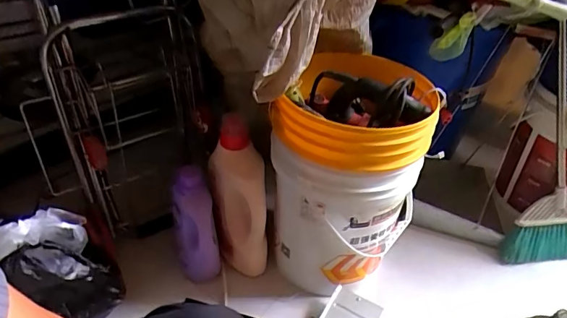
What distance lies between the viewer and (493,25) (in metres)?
1.018

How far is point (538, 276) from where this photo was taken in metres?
1.064

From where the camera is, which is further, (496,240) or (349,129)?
(496,240)

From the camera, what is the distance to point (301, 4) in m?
0.678

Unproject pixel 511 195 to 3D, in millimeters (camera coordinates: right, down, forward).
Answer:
(633, 101, 1211)

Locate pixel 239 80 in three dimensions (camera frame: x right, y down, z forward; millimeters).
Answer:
(-92, -164, 914)

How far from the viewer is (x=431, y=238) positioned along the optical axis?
1.118 metres

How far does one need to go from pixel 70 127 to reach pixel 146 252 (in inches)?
14.34

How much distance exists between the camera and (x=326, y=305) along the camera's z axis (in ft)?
3.092

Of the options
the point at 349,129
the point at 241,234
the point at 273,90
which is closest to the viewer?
the point at 349,129

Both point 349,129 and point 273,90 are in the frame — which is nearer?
point 349,129

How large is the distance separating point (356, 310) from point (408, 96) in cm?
46.3

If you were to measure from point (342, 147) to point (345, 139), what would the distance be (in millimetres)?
18

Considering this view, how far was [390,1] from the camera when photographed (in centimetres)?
100.6

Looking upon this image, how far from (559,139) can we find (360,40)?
554 millimetres

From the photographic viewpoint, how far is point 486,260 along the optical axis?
1.087 meters

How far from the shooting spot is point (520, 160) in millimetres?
1155

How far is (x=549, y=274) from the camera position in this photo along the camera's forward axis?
1.069 m

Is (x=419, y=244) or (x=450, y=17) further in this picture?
(x=419, y=244)

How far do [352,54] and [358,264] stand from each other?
1.458ft

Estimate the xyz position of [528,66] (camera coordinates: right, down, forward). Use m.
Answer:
(0.771, -0.290, 1.374)

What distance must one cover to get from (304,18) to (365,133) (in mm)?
223

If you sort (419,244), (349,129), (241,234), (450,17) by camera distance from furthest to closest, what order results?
(419,244) → (241,234) → (450,17) → (349,129)
